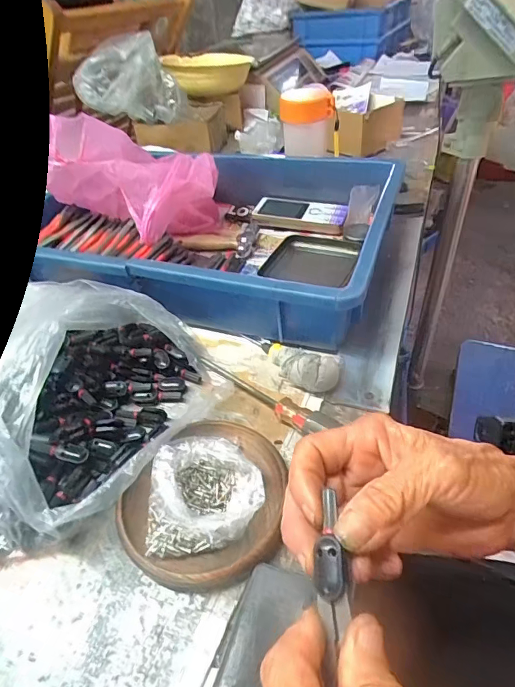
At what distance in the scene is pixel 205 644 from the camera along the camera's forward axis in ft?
0.799

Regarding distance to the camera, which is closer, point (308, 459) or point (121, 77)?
point (308, 459)

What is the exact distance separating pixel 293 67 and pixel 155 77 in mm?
498

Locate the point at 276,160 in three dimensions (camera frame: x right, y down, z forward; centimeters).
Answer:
(2.5, -24.2, 57.9)

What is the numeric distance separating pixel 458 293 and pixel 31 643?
150.0 centimetres

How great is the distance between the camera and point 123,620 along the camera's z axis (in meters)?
0.258

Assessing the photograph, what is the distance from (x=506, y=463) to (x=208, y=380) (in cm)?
24.7

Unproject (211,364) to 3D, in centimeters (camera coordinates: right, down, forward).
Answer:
(-4.3, 1.9, 40.2)

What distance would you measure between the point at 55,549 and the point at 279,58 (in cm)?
122.5

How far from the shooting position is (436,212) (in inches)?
64.95

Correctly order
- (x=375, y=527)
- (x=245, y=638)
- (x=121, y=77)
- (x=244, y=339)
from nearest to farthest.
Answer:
1. (x=375, y=527)
2. (x=245, y=638)
3. (x=244, y=339)
4. (x=121, y=77)

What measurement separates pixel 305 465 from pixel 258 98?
3.115 feet

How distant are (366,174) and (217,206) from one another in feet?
0.673

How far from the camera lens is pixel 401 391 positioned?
1054 millimetres

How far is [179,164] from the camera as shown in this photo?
46.8cm

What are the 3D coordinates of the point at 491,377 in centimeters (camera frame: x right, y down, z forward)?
(56.2, 8.2, 105.5)

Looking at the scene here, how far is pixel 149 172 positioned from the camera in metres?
0.462

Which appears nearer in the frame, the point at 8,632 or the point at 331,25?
the point at 8,632

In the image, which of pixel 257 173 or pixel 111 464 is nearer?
pixel 111 464

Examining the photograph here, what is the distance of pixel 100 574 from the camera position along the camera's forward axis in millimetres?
281

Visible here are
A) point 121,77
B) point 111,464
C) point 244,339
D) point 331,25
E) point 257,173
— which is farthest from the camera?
point 331,25

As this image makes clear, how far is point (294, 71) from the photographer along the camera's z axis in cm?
108.1

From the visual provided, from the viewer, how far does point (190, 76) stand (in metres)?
0.877
